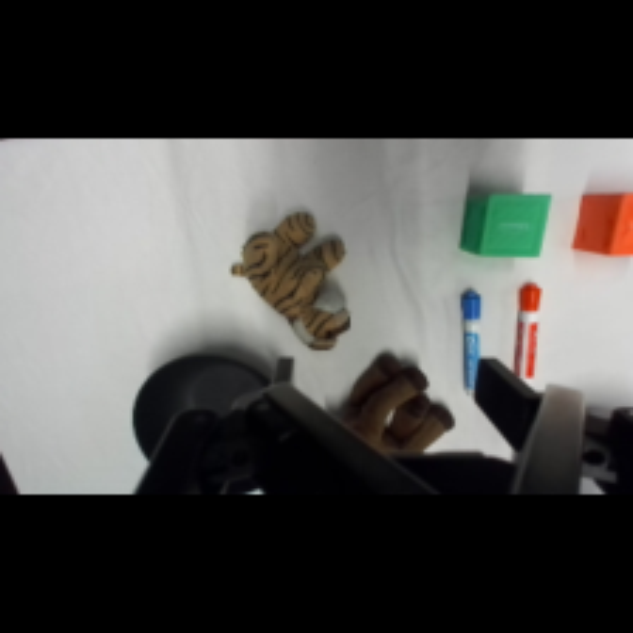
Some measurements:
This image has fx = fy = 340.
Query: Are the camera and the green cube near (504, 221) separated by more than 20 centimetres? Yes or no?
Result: Yes.
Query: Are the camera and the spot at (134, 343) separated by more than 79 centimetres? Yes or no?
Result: No.
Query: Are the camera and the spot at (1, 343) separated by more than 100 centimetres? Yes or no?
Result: No.
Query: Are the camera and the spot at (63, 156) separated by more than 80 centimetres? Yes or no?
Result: No.
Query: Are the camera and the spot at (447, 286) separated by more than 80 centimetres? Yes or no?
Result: No.
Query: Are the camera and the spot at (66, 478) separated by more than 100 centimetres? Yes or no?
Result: No.
